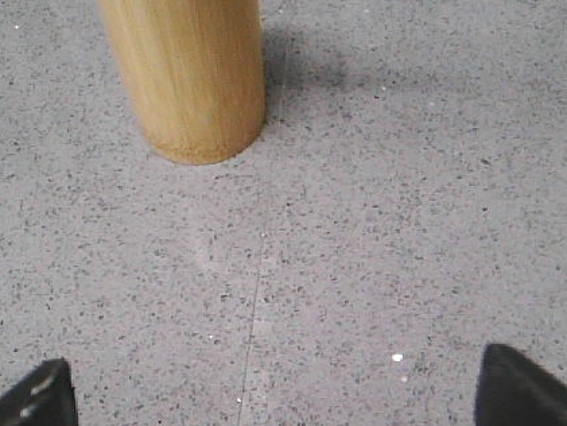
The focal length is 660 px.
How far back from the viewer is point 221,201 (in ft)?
1.230

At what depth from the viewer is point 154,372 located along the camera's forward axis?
320mm

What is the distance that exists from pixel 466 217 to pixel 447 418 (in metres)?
0.112

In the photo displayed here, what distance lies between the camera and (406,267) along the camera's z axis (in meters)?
0.345

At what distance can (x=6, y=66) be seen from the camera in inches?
17.55

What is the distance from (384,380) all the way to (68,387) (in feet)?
0.746

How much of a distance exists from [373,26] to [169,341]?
25.7cm

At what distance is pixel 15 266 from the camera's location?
0.358 metres

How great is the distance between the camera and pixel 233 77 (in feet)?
1.116

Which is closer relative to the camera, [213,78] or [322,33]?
[213,78]

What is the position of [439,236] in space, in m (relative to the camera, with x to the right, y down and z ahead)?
(0.084, 0.013, 0.355)

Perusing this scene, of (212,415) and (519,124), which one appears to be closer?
(212,415)

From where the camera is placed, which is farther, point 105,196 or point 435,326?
point 105,196

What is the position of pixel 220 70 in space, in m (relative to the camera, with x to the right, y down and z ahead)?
(-0.032, -0.071, 0.331)

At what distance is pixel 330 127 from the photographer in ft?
1.321

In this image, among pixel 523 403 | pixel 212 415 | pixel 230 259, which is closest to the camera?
pixel 523 403

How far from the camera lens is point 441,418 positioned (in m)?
0.301

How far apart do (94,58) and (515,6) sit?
0.288 metres

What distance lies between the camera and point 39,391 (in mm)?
98

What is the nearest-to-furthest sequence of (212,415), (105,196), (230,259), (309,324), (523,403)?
1. (523,403)
2. (212,415)
3. (309,324)
4. (230,259)
5. (105,196)

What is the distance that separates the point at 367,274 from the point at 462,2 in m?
0.228

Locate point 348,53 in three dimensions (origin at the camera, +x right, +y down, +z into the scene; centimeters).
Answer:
(4.3, -10.6, 43.9)

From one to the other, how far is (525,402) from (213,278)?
262 millimetres
